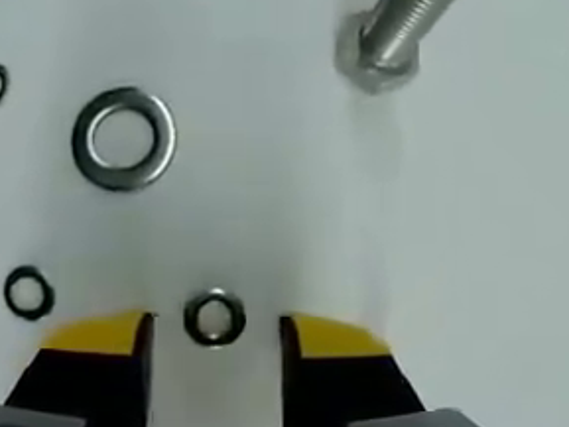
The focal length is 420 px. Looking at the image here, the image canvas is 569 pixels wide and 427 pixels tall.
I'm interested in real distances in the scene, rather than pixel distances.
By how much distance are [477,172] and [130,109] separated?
0.429 ft

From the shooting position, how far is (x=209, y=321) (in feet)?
0.420

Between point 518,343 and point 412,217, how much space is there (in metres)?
0.075

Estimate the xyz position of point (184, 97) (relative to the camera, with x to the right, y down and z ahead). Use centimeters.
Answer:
(-3.4, -3.9, 13.5)

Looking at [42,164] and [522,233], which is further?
[522,233]

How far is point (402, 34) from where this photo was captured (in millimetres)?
118

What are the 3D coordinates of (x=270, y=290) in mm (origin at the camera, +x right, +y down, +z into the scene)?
(-4, 25, 132)

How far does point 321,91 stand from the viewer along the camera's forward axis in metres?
0.144

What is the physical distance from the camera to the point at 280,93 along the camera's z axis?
0.141 m

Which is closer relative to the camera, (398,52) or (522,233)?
(398,52)

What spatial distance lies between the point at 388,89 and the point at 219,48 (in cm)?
6.4

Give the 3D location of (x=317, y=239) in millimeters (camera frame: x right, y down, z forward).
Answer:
(11, 8, 137)

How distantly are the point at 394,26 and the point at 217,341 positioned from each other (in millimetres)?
111

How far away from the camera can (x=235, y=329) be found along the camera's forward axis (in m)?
0.129

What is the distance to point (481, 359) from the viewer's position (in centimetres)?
14.3

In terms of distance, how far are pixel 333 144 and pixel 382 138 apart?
0.019 m

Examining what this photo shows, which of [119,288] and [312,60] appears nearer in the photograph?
[119,288]

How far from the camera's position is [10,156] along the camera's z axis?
4.77 inches

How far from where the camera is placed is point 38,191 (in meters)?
0.122

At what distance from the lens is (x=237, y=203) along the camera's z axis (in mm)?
134

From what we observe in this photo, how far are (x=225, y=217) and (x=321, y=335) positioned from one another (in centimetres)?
5.3
